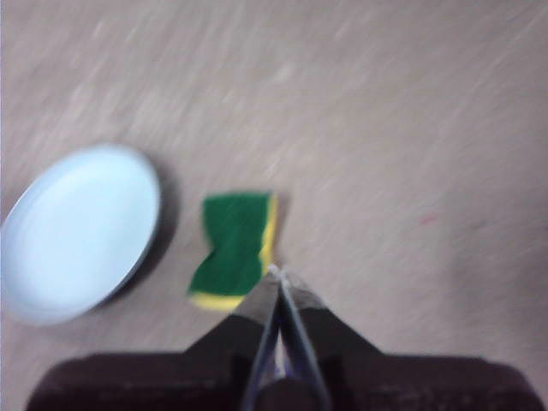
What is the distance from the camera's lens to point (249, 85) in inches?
18.09

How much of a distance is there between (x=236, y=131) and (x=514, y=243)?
0.288 metres

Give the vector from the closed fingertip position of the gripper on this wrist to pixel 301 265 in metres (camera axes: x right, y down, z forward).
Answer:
(0.019, 0.027, 0.205)

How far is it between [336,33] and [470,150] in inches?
8.58

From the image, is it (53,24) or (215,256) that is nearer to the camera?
(215,256)

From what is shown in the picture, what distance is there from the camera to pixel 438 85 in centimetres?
38.0

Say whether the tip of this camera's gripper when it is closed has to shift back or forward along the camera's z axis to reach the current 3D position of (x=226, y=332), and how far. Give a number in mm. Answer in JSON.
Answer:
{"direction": "back", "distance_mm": 46}

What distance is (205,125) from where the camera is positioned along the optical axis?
1.476 feet

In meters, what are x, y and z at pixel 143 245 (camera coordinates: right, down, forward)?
(-0.136, 0.041, 0.383)

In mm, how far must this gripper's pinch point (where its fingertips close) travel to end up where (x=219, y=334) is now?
49

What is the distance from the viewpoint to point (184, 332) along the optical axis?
0.342 metres

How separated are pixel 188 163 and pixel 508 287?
0.325 m

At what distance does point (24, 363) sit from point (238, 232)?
25.4 cm

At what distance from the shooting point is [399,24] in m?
0.434

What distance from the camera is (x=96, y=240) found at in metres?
0.412

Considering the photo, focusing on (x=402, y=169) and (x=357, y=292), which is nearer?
(x=357, y=292)

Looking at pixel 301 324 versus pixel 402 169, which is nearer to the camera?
pixel 301 324

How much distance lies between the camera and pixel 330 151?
0.383 meters

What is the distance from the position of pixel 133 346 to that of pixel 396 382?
349 millimetres

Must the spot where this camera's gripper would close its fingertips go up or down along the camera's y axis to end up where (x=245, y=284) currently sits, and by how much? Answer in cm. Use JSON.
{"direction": "down", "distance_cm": 3.9}

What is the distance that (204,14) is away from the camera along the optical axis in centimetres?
55.1

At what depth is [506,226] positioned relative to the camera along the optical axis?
30.4cm

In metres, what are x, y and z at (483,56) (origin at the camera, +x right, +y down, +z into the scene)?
(0.199, -0.145, 0.381)

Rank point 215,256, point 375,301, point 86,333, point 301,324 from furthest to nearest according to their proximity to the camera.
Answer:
point 86,333, point 215,256, point 375,301, point 301,324

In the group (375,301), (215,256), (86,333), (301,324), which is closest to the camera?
(301,324)

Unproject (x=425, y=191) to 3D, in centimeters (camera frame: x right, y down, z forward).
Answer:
(12.5, -1.1, 33.6)

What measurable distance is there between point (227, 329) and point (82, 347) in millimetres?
344
